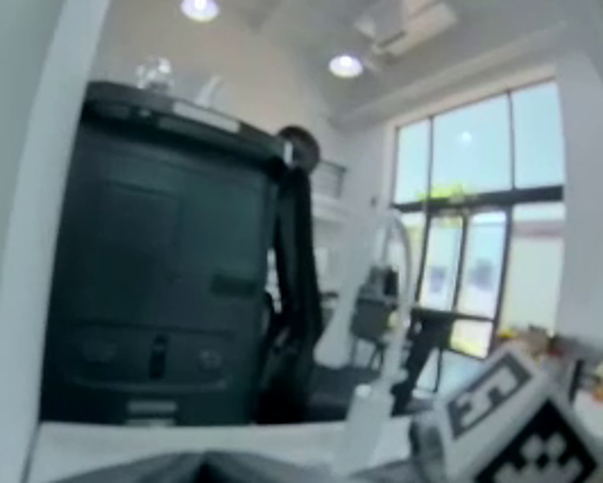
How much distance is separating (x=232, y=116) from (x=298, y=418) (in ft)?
2.254

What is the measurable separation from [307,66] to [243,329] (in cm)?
739.1

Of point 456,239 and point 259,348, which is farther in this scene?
point 456,239

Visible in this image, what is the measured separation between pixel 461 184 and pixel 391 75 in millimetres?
2414

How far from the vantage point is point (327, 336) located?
1.077 ft

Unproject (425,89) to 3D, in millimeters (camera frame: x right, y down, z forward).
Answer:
(2266, -2683, 6106)

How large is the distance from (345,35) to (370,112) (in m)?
1.566

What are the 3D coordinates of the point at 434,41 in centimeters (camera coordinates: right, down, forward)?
(241.4, -341.9, 574.2)

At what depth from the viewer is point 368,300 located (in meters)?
2.597

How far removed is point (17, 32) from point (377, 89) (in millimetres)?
7366

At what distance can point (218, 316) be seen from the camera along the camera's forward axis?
655mm

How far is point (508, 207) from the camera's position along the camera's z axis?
516.1cm

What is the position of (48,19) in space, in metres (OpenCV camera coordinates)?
(-0.146, -0.149, 0.160)

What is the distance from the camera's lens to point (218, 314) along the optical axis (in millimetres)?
655

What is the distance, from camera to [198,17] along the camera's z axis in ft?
16.004

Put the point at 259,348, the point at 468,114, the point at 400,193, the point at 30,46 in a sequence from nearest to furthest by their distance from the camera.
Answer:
the point at 30,46, the point at 259,348, the point at 468,114, the point at 400,193

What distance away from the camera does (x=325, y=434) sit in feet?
1.641

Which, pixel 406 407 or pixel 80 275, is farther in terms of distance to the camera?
pixel 406 407

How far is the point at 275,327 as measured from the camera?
0.919m

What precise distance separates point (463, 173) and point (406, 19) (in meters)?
2.563

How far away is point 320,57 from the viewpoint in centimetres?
697.1

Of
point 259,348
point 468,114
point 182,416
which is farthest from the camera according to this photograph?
point 468,114

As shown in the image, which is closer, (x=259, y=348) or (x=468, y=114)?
(x=259, y=348)
